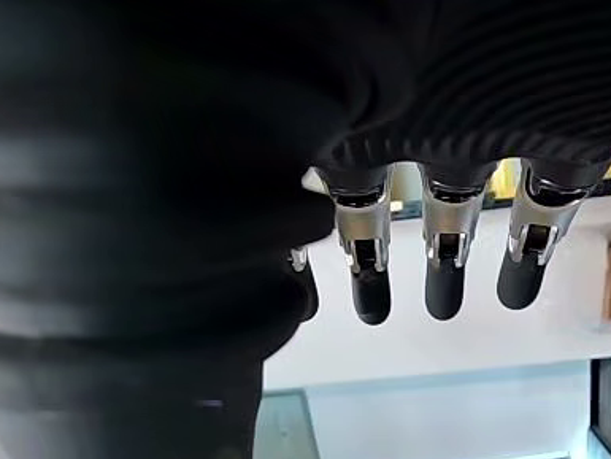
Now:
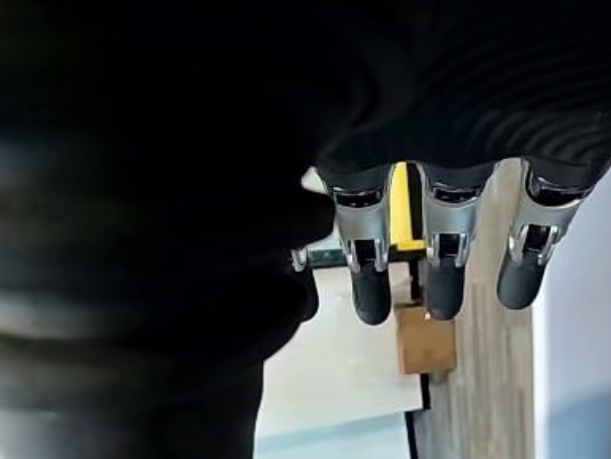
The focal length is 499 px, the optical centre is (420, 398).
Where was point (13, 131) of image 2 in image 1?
on the gripper
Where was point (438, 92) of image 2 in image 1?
on the gripper
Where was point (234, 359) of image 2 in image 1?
on the gripper
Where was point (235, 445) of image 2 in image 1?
on the gripper
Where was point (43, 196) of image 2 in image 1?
on the gripper
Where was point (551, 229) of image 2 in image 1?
on the gripper
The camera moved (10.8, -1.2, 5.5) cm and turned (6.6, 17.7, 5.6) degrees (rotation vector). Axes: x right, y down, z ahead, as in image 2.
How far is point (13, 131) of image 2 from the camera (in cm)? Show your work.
In image 1: it moves with the camera, so can't triangulate
Depth by eye ≈ 4.0 cm
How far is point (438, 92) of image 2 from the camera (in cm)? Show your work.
In image 1: it moves with the camera, so can't triangulate
Depth by eye ≈ 7.0 cm
